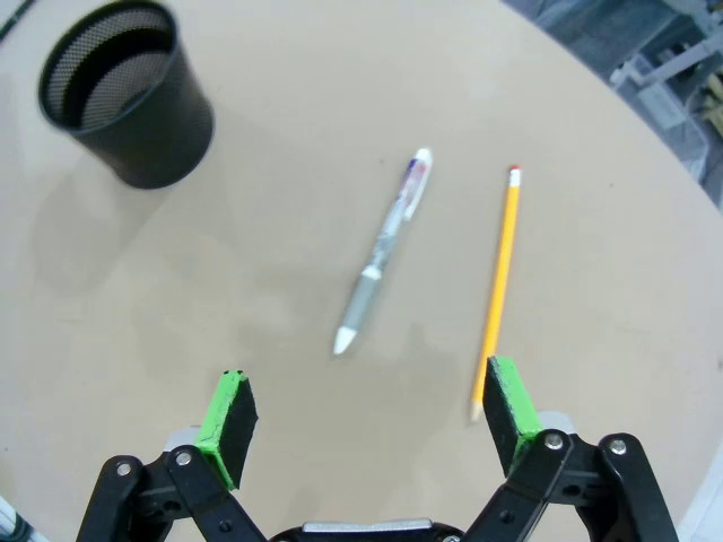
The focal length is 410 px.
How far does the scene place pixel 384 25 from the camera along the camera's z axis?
0.897 feet

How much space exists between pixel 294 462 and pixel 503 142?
0.265 m

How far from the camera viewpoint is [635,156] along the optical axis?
0.986 ft

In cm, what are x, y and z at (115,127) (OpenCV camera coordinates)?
(-11.3, -7.0, 15.5)

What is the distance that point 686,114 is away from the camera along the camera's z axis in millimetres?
1208

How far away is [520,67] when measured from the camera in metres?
0.288

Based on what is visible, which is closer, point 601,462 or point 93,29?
point 601,462

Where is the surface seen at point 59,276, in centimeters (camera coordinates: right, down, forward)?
(-20.6, -0.2, 22.6)

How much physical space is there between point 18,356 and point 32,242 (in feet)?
0.271

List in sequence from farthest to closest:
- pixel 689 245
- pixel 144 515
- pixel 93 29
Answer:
pixel 689 245, pixel 93 29, pixel 144 515

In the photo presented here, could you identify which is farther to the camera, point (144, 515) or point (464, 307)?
point (464, 307)

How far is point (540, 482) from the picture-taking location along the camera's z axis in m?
0.076

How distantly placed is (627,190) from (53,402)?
0.477 metres

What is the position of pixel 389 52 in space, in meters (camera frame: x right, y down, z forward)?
(0.020, -0.168, 0.272)

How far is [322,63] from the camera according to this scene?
10.39 inches

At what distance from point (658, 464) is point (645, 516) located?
1.101 ft

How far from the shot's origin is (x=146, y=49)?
0.632ft

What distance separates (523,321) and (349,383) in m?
0.127

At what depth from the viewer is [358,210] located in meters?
0.260

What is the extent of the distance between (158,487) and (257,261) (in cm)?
17.8

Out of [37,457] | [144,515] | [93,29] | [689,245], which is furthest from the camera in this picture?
[689,245]

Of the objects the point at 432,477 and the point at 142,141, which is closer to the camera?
the point at 142,141

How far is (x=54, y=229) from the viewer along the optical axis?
0.743 feet
